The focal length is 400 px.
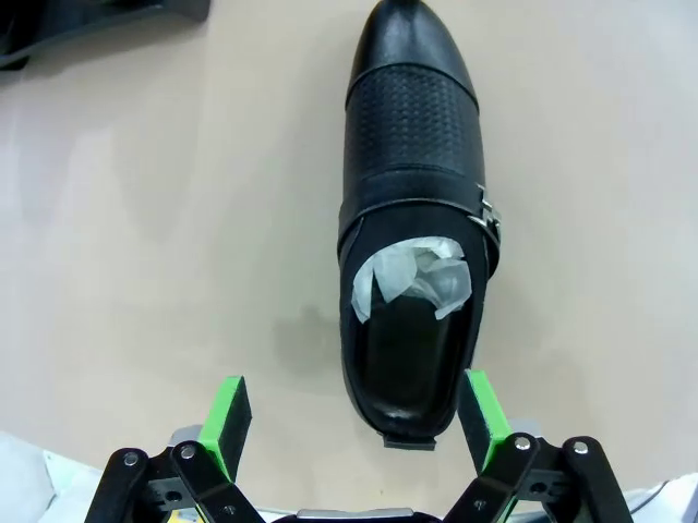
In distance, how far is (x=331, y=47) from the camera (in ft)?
0.823

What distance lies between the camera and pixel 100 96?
0.870 feet

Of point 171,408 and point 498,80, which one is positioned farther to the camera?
point 171,408

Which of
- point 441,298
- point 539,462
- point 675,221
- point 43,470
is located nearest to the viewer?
point 539,462

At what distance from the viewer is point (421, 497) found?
28.2 centimetres

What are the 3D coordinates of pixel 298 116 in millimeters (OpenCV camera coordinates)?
(-35, -106, 258)

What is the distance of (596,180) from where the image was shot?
9.74 inches

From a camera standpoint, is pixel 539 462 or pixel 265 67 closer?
pixel 539 462

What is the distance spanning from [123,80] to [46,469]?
1.977ft

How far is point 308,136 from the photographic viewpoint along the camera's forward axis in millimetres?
259

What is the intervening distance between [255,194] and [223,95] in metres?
0.080

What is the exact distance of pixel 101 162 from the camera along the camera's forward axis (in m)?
0.271

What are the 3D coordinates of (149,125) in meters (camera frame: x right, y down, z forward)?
(-0.153, -0.111, 0.265)

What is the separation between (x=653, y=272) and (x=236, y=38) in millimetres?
372

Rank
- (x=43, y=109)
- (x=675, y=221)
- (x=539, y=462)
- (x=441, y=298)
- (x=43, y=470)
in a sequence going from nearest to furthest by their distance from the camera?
1. (x=539, y=462)
2. (x=441, y=298)
3. (x=675, y=221)
4. (x=43, y=109)
5. (x=43, y=470)

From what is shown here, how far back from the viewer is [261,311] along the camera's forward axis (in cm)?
27.4

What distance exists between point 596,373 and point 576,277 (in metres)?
0.081

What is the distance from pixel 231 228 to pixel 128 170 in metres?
0.102

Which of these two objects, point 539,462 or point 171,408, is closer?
point 539,462

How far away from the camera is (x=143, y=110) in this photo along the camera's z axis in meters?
0.264

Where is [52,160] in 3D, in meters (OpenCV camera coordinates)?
(-0.264, -0.097, 0.274)

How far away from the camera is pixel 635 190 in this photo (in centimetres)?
24.5

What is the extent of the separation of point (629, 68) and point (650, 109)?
38 mm
